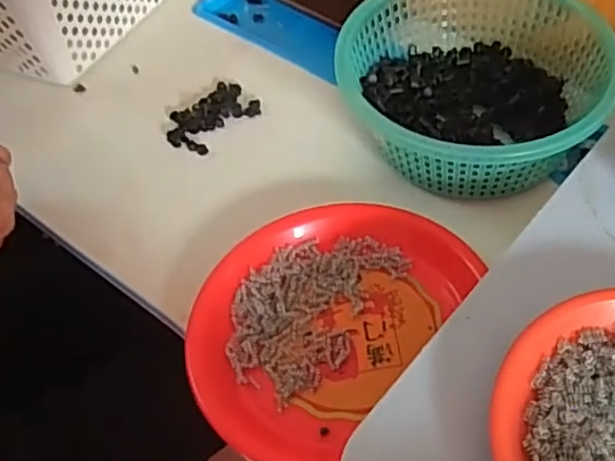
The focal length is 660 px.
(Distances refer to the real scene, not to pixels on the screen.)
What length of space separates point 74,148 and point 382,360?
1.196ft

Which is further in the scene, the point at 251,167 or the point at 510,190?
the point at 251,167

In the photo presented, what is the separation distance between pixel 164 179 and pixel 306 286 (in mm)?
186

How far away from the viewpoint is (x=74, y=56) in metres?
0.70

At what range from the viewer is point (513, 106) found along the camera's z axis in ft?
1.99

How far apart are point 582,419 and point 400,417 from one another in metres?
0.10

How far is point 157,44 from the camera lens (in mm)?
738

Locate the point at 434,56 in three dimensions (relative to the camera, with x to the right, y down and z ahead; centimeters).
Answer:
(12.7, -17.0, 65.1)

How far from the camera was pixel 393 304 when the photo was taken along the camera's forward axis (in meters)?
0.51

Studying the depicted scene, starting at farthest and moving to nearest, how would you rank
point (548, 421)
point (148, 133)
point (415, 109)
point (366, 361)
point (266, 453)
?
point (148, 133)
point (415, 109)
point (366, 361)
point (266, 453)
point (548, 421)

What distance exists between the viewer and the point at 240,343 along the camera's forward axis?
498 mm

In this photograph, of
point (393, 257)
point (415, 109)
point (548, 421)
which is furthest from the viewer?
point (415, 109)

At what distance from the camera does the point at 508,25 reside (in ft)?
2.08

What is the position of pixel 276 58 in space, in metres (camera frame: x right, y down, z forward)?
(-0.029, -0.178, 0.718)

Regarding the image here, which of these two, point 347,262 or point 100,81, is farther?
point 100,81

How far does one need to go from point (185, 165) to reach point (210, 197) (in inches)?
1.83

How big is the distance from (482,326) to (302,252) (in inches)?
7.10

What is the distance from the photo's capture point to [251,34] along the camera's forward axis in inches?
29.51

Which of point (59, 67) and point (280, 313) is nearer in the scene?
point (280, 313)

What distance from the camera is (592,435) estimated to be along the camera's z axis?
1.129ft

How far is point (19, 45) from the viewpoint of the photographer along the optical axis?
0.69 meters

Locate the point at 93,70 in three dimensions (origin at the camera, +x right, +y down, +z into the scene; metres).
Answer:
(-0.211, -0.158, 0.716)

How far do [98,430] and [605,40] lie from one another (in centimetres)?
54.7
